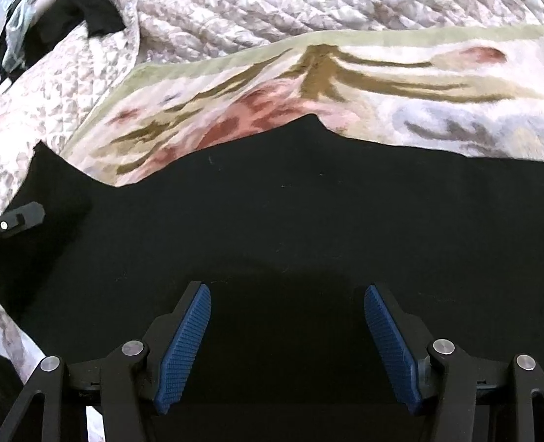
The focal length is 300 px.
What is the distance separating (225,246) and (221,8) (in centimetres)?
45.9

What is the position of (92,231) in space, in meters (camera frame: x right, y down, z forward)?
(-0.142, 0.009, 0.208)

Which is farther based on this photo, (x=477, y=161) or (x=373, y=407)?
(x=477, y=161)

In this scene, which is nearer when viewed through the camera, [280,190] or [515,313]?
[515,313]

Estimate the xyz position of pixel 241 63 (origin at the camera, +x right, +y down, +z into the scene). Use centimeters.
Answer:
(-4.8, -23.6, 40.7)

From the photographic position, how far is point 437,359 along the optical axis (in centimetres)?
6.5

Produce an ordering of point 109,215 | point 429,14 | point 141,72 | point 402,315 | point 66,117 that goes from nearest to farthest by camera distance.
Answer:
1. point 402,315
2. point 109,215
3. point 429,14
4. point 66,117
5. point 141,72

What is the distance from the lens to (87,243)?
202 mm

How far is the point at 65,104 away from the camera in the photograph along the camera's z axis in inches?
15.95

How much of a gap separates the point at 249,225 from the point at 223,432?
11.1cm

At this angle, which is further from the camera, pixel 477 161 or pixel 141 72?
pixel 141 72

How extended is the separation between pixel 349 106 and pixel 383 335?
0.692 feet

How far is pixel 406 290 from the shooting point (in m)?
0.123

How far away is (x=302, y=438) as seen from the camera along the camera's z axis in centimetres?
9.8

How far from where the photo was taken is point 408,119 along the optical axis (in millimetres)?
209

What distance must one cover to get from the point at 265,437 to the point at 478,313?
0.338 ft

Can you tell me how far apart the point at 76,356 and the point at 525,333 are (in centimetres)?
24.0

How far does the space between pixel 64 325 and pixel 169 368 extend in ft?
0.496

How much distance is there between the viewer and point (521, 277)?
10.0 cm

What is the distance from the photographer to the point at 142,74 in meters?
0.489

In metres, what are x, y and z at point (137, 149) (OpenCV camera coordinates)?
(-0.166, -0.086, 0.337)

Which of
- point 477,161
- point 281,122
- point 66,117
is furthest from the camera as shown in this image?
point 66,117

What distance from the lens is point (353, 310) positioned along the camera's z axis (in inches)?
5.01
